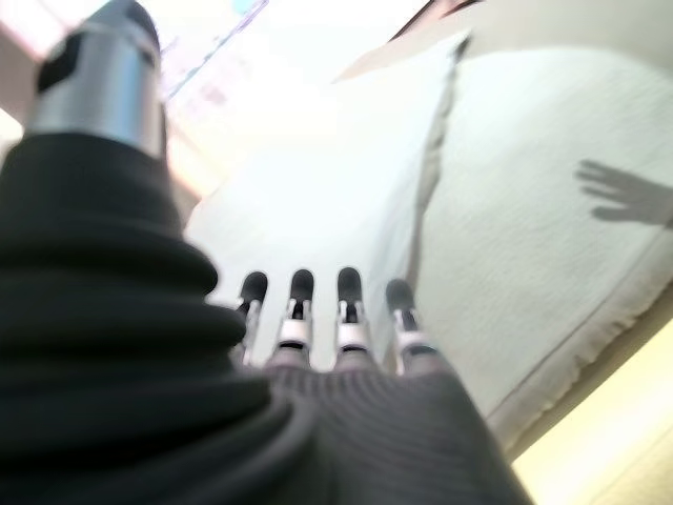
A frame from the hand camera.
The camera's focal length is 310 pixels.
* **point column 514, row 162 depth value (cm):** 43.9
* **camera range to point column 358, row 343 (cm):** 12.3
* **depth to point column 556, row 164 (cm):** 41.6
